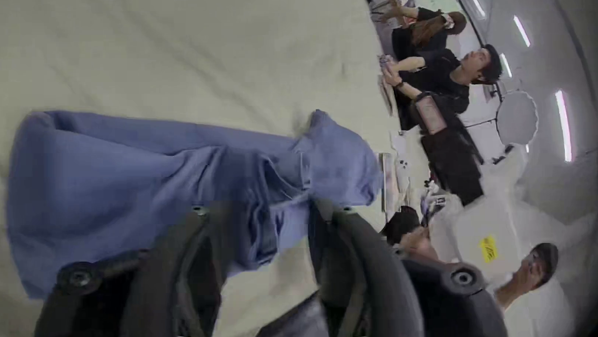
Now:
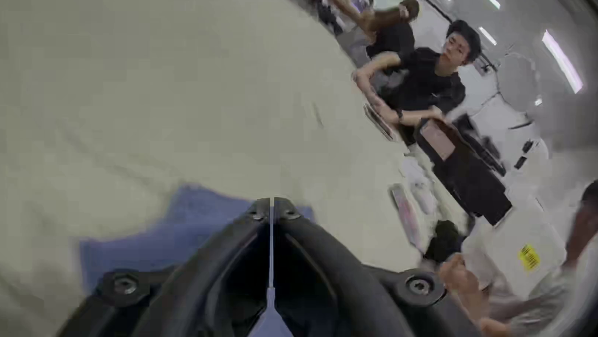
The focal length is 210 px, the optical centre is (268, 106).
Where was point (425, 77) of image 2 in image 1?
[439, 76]
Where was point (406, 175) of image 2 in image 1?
[395, 151]
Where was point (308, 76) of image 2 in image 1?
[341, 30]
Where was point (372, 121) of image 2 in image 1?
[381, 92]
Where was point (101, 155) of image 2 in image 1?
[166, 40]
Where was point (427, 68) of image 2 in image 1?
[444, 67]
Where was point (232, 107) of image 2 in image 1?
[282, 33]
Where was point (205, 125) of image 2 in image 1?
[259, 40]
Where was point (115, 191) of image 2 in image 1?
[174, 77]
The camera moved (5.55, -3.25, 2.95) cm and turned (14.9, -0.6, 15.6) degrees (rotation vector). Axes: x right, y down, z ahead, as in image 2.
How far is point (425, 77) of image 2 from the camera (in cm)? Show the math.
Same point in image 1: (439, 76)
Lens distortion: too large to triangulate
Depth ≈ 92.3 cm
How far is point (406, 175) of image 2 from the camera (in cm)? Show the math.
Same point in image 1: (395, 151)
Lens distortion: too large to triangulate
Depth ≈ 55.7 cm
